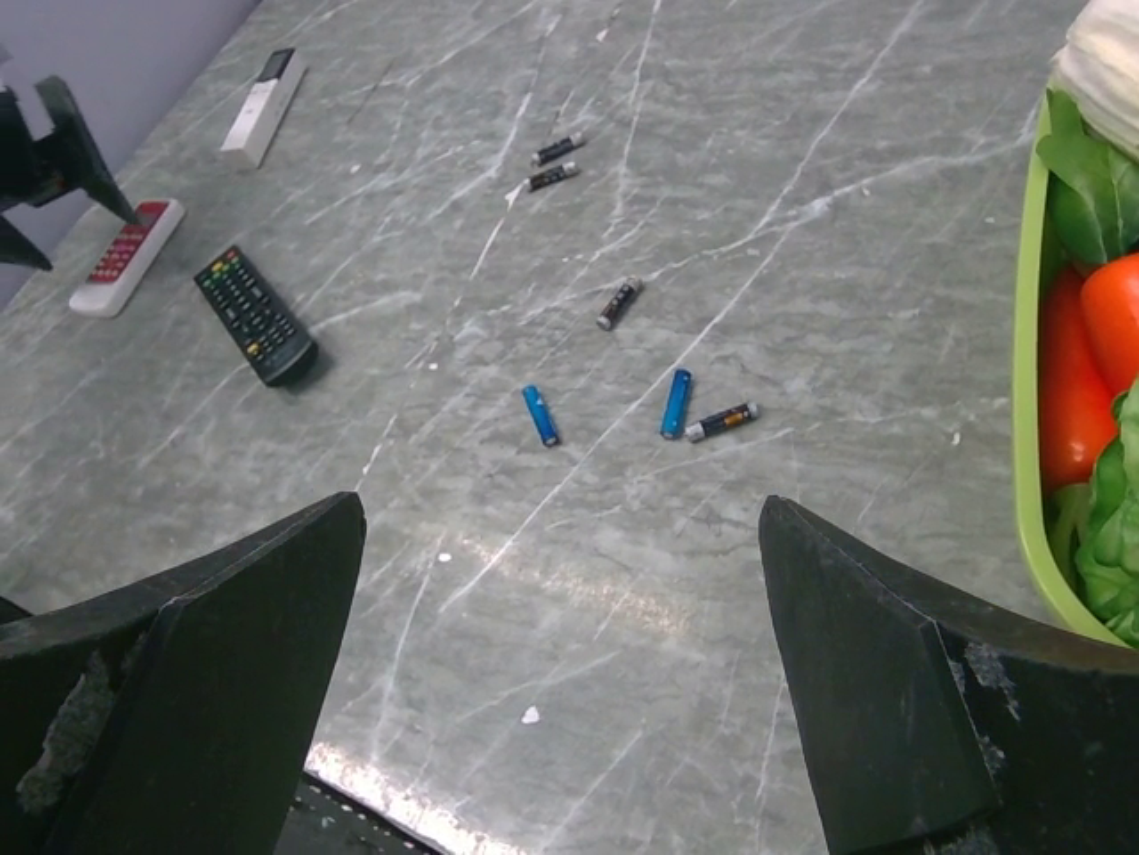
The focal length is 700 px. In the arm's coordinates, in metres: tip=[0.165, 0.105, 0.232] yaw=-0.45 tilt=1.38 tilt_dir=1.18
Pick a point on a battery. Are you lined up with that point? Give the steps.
Battery: pixel (682, 378)
Spot straight below the gripper: (713, 678)
Offset right in the picture ~ -0.004 m
Offset up in the picture ~ 0.171 m
Picture right, in the arm's axes = (cos(yaw), sin(yaw)) = (cos(-0.45), sin(-0.45)) = (0.900, -0.435)
Picture up, in the arm's axes = (-sin(yaw), cos(yaw)) = (0.435, 0.900)
Move = offset right * picture right + offset up * picture up = -0.004 * (0.900, -0.435) + 0.171 * (0.435, 0.900) = (0.071, 0.156) m
Target = tip + move = (0.165, 0.105) + (0.071, 0.156) = (0.236, 0.261) m
Distance to move = sqrt(0.071**2 + 0.156**2) = 0.171 m
Lined up (within 0.02 m)? 0.171 >= 0.02, so no
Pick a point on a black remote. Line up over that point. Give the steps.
Black remote: pixel (271, 337)
Spot straight below the gripper: (713, 678)
Offset right in the picture ~ -0.302 m
Offset up in the picture ~ 0.248 m
Picture right, in the arm's axes = (cos(yaw), sin(yaw)) = (cos(-0.45), sin(-0.45)) = (0.900, -0.435)
Picture up, in the arm's axes = (-sin(yaw), cos(yaw)) = (0.435, 0.900)
Move = offset right * picture right + offset up * picture up = -0.302 * (0.900, -0.435) + 0.248 * (0.435, 0.900) = (-0.164, 0.355) m
Target = tip + move = (0.165, 0.105) + (-0.164, 0.355) = (0.001, 0.460) m
Distance to move = sqrt((-0.164)**2 + 0.355**2) = 0.391 m
Already lined up (within 0.02 m)? 0.391 >= 0.02, so no
